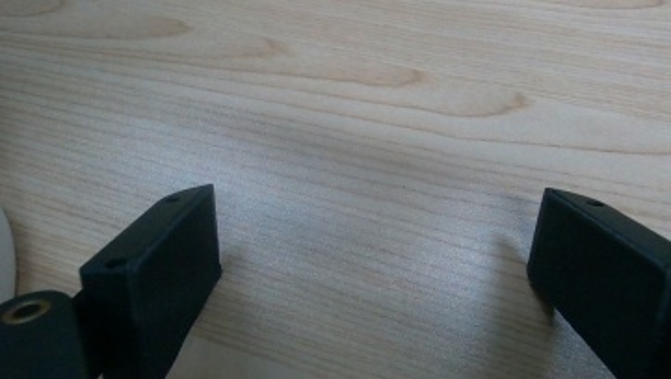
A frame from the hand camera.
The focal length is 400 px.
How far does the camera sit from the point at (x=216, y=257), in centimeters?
10.0 centimeters from the camera.
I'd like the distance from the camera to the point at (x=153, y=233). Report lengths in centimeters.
I'd say 7.0 centimeters.
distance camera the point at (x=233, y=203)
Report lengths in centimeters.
Around 11.1 centimeters.
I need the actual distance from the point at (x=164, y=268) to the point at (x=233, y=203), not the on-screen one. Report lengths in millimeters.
44 millimeters or so.
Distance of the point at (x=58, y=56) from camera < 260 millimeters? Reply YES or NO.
YES
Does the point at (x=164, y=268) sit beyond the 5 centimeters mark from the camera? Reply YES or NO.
YES
